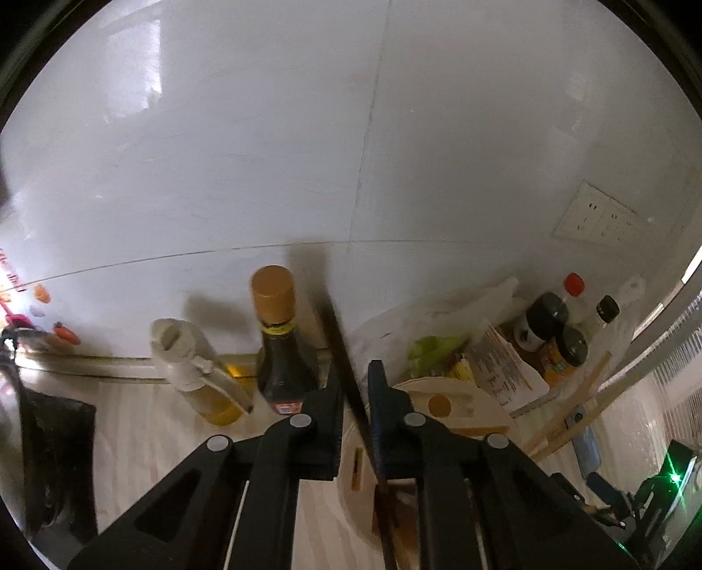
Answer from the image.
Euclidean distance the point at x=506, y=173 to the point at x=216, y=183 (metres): 0.23
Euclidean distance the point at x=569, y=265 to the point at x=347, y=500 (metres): 0.43
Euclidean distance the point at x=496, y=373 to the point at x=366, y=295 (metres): 0.18
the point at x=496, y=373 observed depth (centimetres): 27
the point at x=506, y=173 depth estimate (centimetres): 19
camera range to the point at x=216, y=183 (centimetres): 16
